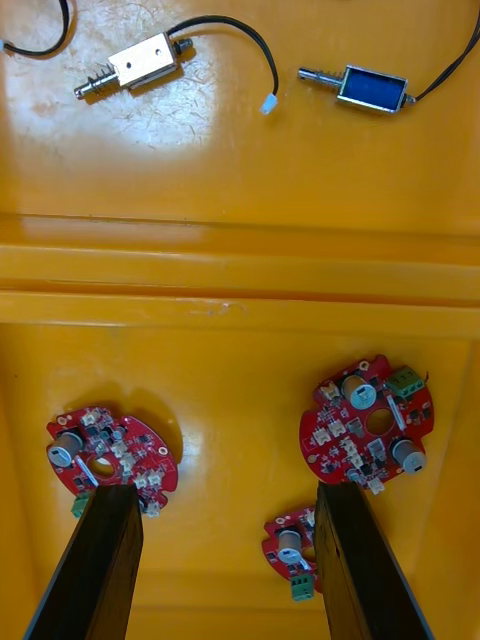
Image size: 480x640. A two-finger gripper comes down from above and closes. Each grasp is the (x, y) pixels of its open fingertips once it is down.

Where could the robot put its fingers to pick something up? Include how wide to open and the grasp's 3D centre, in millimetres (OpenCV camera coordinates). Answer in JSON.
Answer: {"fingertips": [[341, 130], [366, 48]], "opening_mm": 38, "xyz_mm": [62, -111, 196]}

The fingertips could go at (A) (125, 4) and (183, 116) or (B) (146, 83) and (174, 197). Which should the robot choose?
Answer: A

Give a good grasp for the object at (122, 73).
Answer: [[110, 37], [143, 113]]

